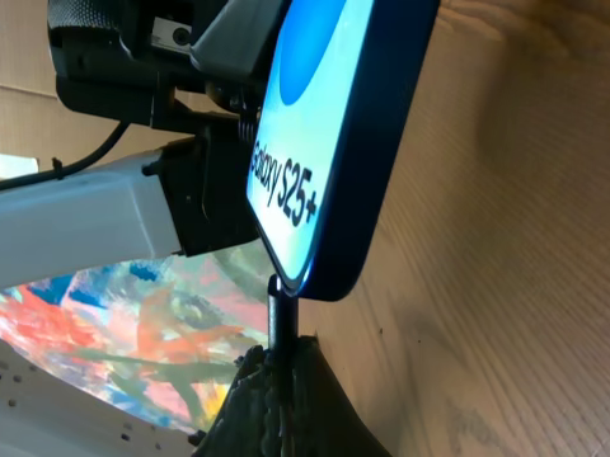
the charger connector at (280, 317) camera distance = 0.090 m
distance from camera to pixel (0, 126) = 0.679 m
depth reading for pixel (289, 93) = 0.083 m
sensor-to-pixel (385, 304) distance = 0.386 m
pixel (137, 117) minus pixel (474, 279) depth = -0.070 m
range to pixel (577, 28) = 0.233 m
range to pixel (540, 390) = 0.218 m
